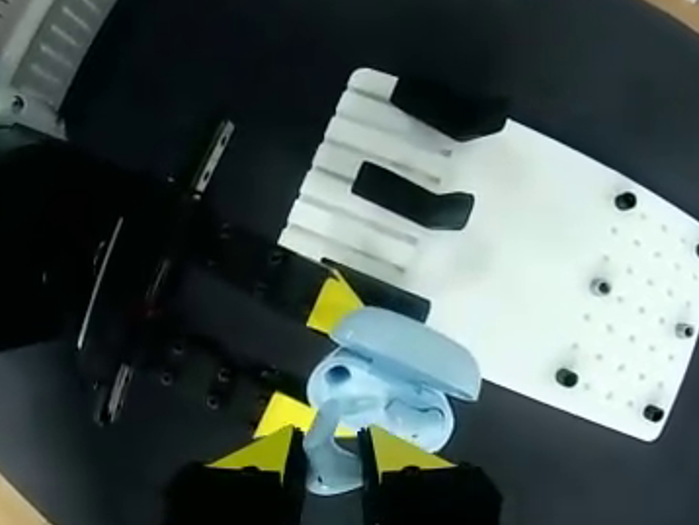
- Which of the point at [366, 395] or the point at [69, 377] is the shorter distance from the camera? Answer in a sentence.
- The closer one is the point at [366, 395].
- Which of the light-blue earbud case at [403, 358] or the point at [610, 391] is the shorter distance from the camera? Answer in a sentence.
- The closer one is the light-blue earbud case at [403, 358].
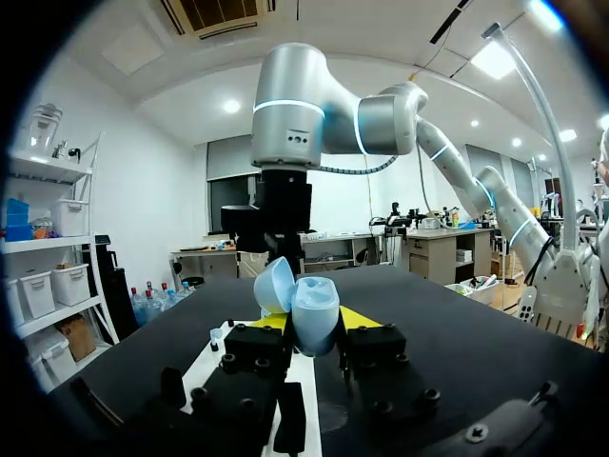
- Which of the point at [307, 143] or the open earbud case at [316, 303] is the shorter distance from the camera? Answer in a sentence.
- The closer one is the open earbud case at [316, 303].
- Which of the point at [280, 314] or the point at [307, 166] is the shorter distance from the camera? Answer in a sentence.
- The closer one is the point at [280, 314].
